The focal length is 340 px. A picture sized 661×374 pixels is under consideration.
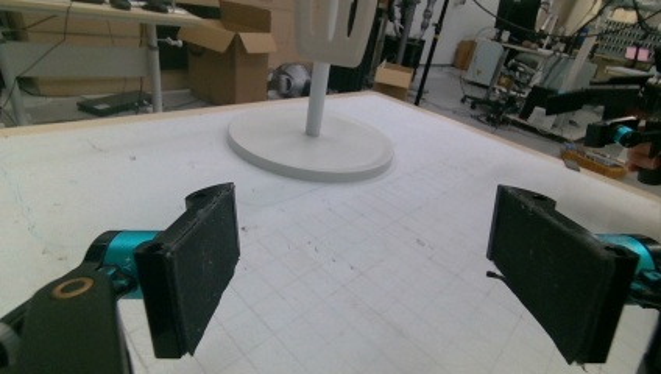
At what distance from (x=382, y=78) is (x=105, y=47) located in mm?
1866

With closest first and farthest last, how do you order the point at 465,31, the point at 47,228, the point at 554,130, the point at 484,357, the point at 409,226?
the point at 484,357 → the point at 47,228 → the point at 409,226 → the point at 554,130 → the point at 465,31

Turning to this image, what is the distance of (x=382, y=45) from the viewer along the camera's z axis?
3484mm

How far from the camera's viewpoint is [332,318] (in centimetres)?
20.4

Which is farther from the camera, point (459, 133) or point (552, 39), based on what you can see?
point (552, 39)

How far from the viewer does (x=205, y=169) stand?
0.34 metres

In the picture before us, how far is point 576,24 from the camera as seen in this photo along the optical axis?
353.3 cm

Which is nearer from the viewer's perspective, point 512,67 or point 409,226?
point 409,226

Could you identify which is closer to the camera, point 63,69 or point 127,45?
point 63,69

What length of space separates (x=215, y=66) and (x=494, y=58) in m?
3.06

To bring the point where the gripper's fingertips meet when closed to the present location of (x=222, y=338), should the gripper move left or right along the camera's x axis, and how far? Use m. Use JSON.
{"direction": "left", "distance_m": 0.068}

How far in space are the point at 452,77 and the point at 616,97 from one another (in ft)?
15.64

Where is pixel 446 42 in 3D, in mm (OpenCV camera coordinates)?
(1642, -2044, 4773)

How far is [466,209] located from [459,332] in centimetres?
16.7

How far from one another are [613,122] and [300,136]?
325mm

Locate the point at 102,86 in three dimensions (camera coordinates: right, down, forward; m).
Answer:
(-1.415, -0.623, 2.078)

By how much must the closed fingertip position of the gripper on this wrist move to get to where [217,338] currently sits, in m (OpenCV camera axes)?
(-0.071, 0.074, 0.068)

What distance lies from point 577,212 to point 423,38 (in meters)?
3.59

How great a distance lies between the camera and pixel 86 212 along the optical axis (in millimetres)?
252

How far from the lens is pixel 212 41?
210.2 centimetres

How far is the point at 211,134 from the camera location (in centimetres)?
41.1

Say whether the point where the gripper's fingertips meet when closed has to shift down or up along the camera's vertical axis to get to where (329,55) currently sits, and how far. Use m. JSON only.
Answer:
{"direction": "up", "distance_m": 0.155}

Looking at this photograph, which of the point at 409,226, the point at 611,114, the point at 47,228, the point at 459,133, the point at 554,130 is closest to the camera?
the point at 47,228

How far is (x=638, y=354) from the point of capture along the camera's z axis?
0.717 feet

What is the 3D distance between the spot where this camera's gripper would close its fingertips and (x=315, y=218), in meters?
0.18

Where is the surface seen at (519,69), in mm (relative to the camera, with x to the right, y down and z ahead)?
(1998, -1244, 3549)

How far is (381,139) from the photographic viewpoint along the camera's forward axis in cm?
45.9
